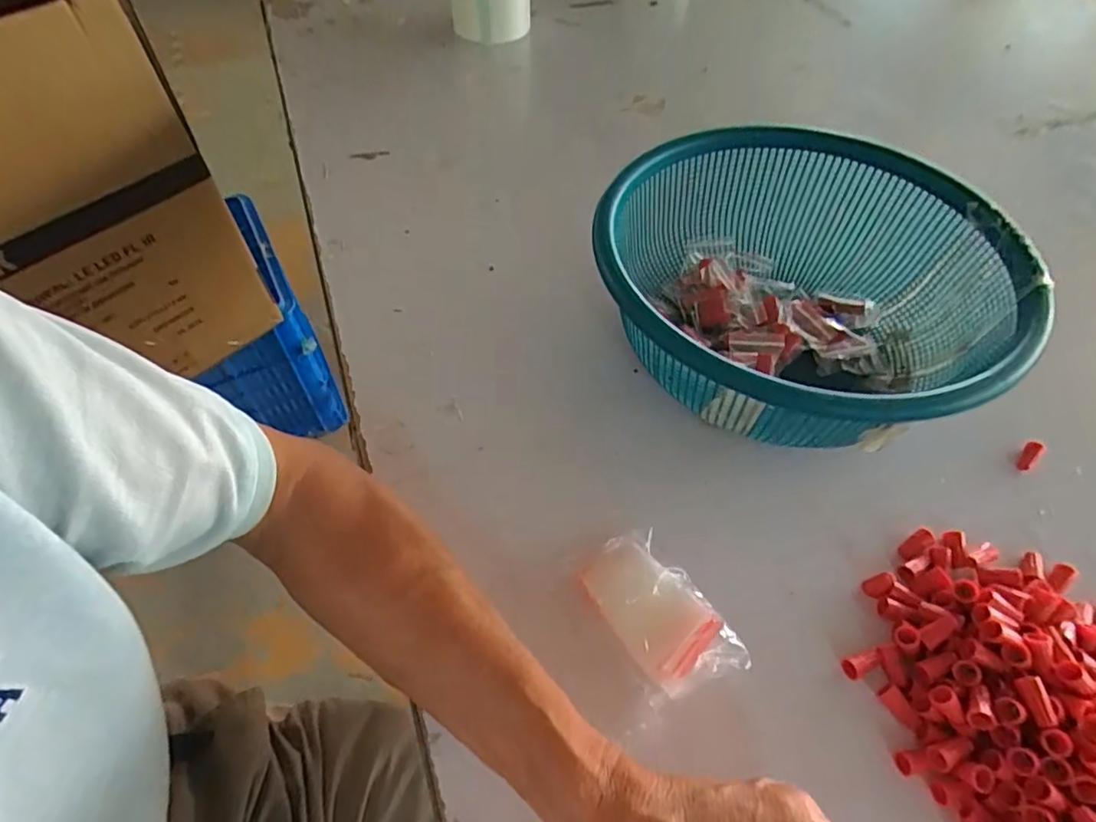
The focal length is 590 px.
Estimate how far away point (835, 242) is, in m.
0.389
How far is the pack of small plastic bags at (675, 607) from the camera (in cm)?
34.6
